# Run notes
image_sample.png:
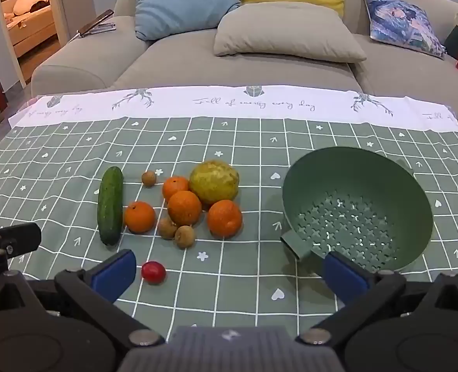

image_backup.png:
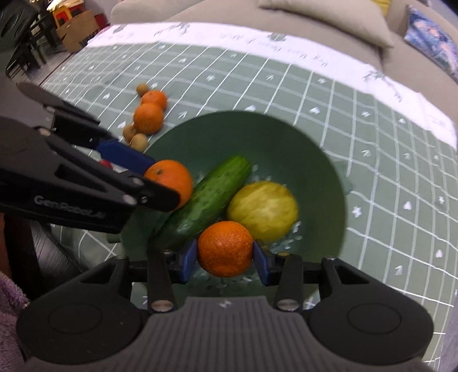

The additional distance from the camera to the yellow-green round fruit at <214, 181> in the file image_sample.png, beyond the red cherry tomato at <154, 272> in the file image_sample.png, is 5.6 centimetres.
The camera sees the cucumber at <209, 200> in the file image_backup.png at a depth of 20.0 centimetres.
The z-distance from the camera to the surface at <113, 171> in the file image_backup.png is 10.2 centimetres.
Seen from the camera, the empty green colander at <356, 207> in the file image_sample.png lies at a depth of 39.6 centimetres.
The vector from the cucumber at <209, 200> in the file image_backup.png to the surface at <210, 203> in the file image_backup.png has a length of 0.2 centimetres.
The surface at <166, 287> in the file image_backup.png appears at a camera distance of 6.8 centimetres.
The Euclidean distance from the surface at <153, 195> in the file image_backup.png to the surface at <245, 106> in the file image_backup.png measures 24.1 centimetres.
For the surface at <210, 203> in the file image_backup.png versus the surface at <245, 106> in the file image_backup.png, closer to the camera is the surface at <210, 203> in the file image_backup.png.
